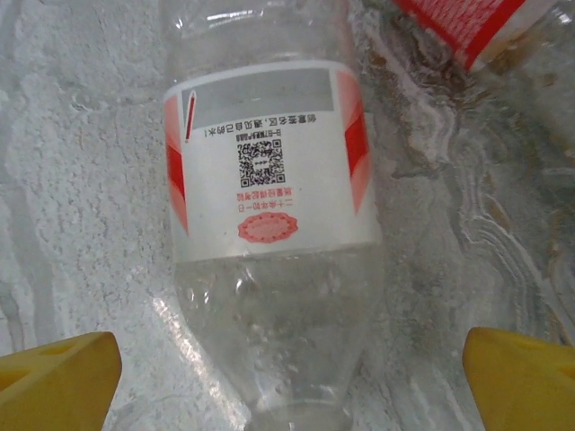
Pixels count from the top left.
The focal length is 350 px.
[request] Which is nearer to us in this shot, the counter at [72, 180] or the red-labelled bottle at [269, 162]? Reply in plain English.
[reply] The counter at [72, 180] and the red-labelled bottle at [269, 162] differ in depth, and the closer of them is the red-labelled bottle.
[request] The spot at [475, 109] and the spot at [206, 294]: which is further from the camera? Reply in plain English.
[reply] Between the spot at [206, 294] and the spot at [475, 109], the one that lies farther from the camera is the spot at [475, 109].
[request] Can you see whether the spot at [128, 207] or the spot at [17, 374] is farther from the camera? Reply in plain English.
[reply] In this photo, of the spot at [128, 207] and the spot at [17, 374], the more distant one is the spot at [128, 207].
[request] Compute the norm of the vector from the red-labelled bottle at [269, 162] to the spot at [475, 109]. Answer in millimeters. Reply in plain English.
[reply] The real-world distance between the red-labelled bottle at [269, 162] and the spot at [475, 109] is approximately 105mm.
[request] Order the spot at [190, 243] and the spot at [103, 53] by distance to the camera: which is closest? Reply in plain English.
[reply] Checking the spot at [190, 243] against the spot at [103, 53], the one with less depth is the spot at [190, 243].
